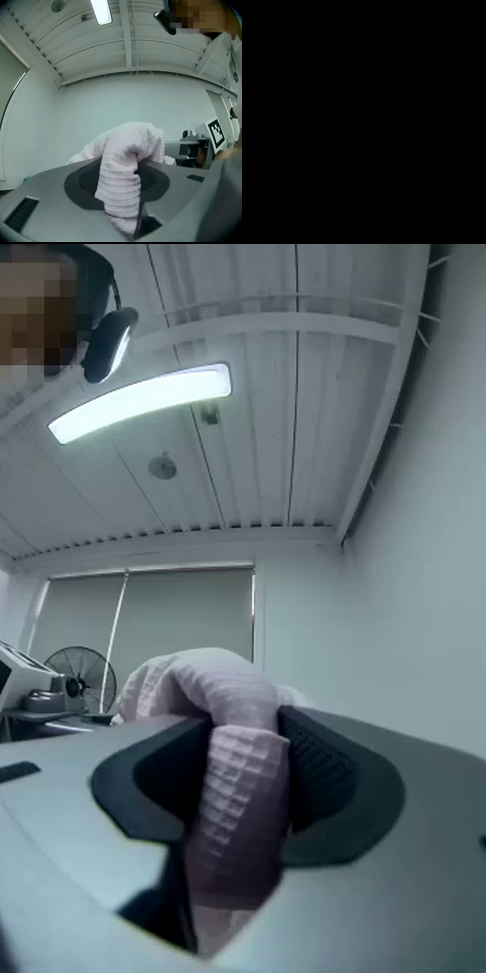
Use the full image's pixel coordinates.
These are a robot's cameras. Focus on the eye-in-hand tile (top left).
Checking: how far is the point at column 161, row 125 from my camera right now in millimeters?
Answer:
From where the picture was taken, the point at column 161, row 125 is about 1055 millimetres away.
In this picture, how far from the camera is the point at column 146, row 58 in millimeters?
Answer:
From the viewpoint of this photo, the point at column 146, row 58 is 1140 millimetres away.
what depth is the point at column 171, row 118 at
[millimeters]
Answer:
The distance between the camera and the point at column 171, row 118 comes out to 1062 millimetres.
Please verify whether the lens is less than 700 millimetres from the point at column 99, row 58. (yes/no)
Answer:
No.
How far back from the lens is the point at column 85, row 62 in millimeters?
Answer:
The range from the camera to the point at column 85, row 62 is 1235 millimetres.
